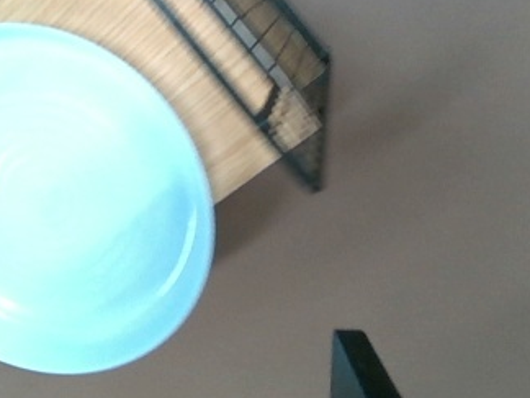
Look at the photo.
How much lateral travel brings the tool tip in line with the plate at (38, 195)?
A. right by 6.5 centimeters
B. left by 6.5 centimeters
B
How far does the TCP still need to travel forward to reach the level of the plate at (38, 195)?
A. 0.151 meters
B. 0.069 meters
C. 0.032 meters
A
